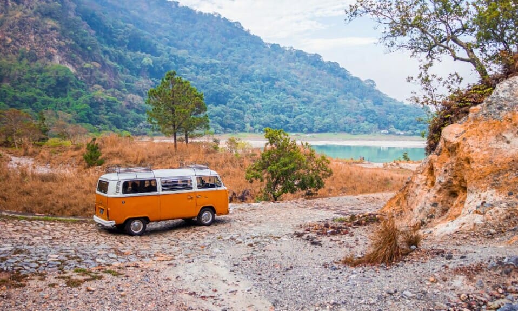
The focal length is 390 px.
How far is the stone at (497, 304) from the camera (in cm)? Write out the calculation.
Edges: (486, 307), (511, 301)
Real span ≈ 33.3 cm
Span in the image = √((511 - 486)² + (307 - 301)²) = 26 px
Distance = focal length × real span / span in the image = 390 × 33.3 / 26 = 499.5 cm
